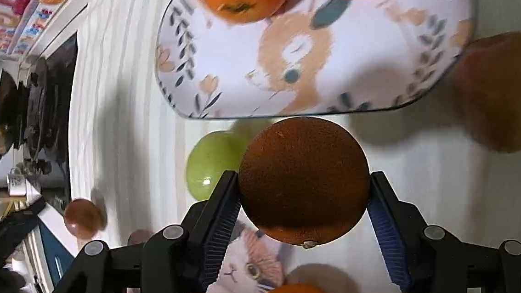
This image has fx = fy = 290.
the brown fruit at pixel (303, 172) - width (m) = 0.046
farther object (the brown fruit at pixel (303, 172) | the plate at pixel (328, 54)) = plate
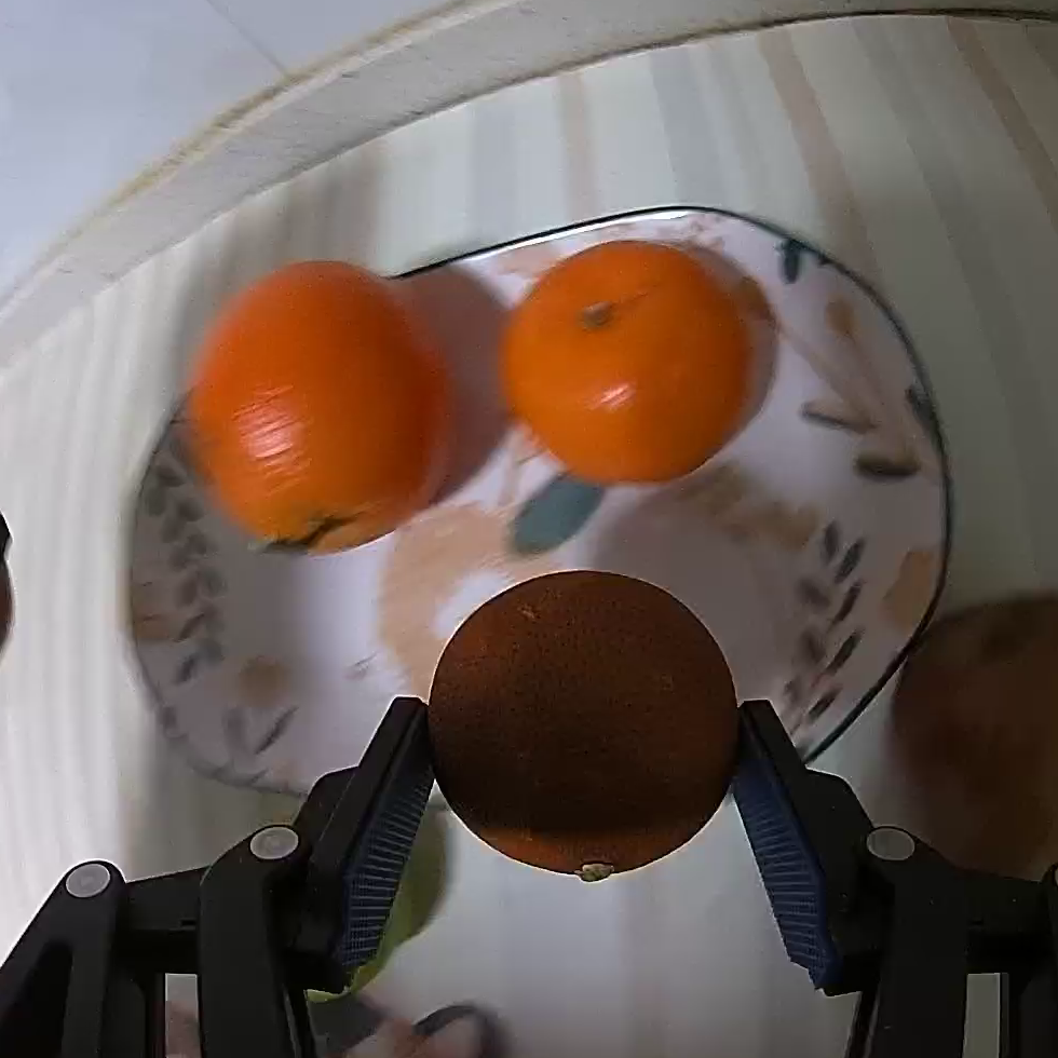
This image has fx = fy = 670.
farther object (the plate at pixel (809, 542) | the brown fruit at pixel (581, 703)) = plate
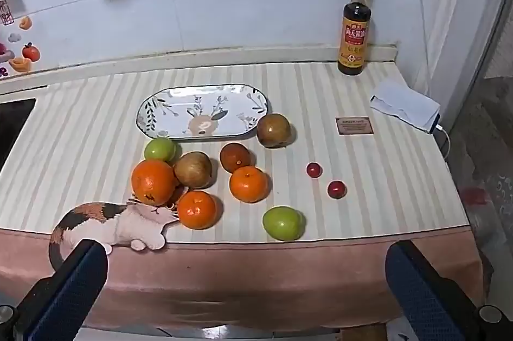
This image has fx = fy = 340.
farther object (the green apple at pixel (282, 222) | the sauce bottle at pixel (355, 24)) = sauce bottle
